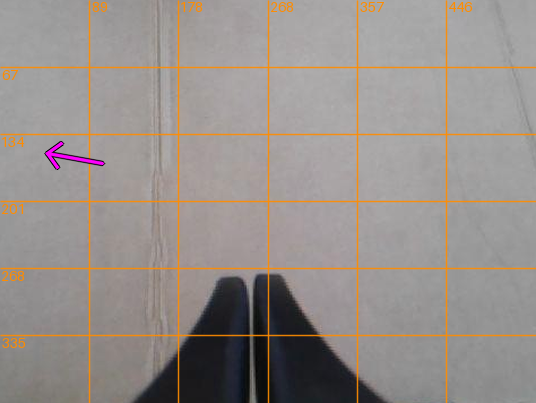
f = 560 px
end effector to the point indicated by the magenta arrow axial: 16 centimetres
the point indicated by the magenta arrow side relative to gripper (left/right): left
